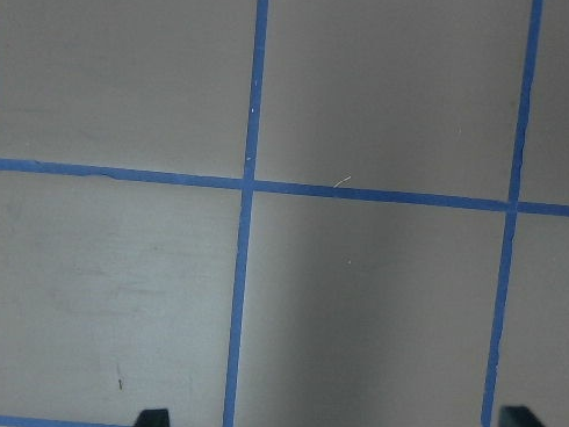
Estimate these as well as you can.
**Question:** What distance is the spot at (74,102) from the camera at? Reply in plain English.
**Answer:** The camera is separated from the spot at (74,102) by 48.5 centimetres.

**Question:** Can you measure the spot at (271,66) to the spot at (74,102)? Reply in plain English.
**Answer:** The estimated distance from the spot at (74,102) to the spot at (271,66) is 17.8 centimetres.

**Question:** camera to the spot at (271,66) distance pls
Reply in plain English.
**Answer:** In this image, the depth of the spot at (271,66) is roughly 48.2 centimetres.

